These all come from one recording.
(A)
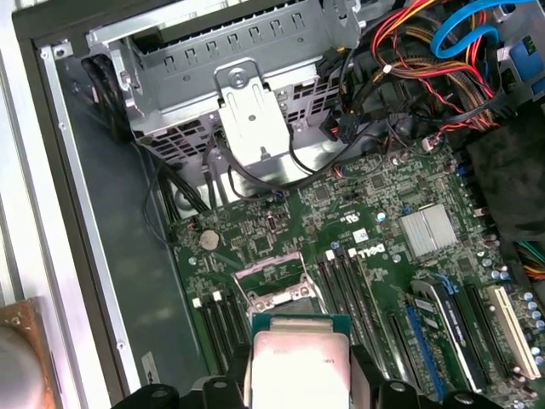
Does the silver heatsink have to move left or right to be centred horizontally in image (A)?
left
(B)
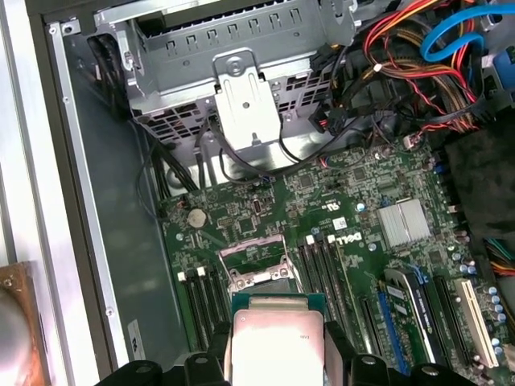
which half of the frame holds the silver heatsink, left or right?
right
